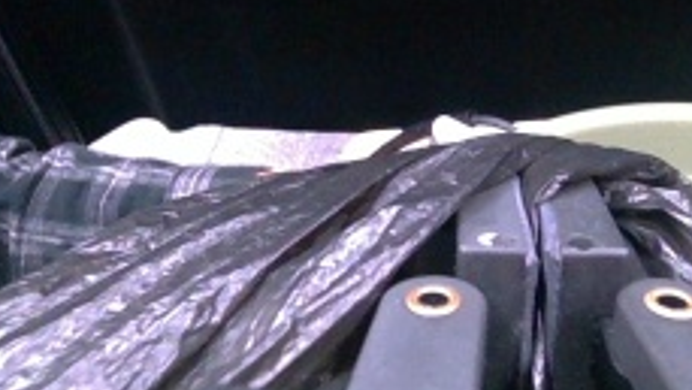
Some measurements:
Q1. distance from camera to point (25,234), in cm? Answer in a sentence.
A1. The distance between the lens and point (25,234) is 46.2 cm.

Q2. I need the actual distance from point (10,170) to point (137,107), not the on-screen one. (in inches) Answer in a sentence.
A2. The vector from point (10,170) to point (137,107) has a length of 41.1 in.

